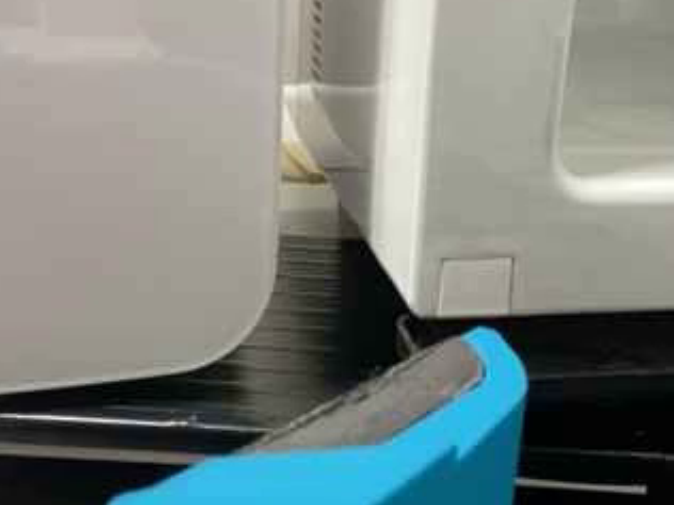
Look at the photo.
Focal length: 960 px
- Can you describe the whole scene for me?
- Two pale, boxy pieces of equipment or housings stand on a dark, partly ribbed surface with a narrow gap between them. A bright blue part with a grey pad, probably a gripper finger, reaches in from the bottom edge. Something yellowish is partly visible at the back of the gap.
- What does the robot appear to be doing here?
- Unclear; perhaps moving near white equipment
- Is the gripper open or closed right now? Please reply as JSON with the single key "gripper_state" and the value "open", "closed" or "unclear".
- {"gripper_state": "unclear"}
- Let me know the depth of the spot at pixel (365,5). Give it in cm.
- 26.0 cm
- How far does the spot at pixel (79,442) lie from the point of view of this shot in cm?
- 27.5 cm
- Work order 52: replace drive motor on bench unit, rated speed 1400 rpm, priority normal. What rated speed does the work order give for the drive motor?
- 1400 rpm
